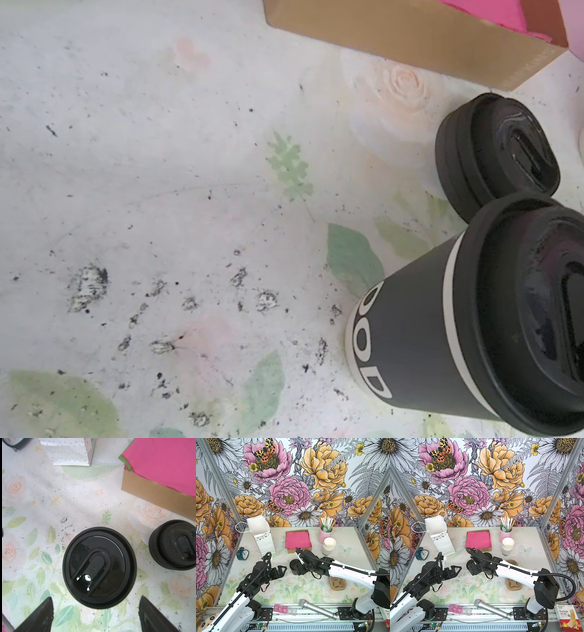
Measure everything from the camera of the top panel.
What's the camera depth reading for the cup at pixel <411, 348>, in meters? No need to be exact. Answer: Approx. 0.18 meters.
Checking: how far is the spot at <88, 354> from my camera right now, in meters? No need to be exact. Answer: Approx. 0.21 meters.
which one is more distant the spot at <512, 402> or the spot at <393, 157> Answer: The spot at <393, 157>.
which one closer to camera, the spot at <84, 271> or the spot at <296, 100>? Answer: The spot at <84, 271>.
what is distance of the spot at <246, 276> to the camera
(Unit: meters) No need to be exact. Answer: Approx. 0.24 meters.
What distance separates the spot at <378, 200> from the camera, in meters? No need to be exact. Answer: Approx. 0.29 meters.
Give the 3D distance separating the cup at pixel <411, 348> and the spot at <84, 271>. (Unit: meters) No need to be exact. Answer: Approx. 0.13 meters.
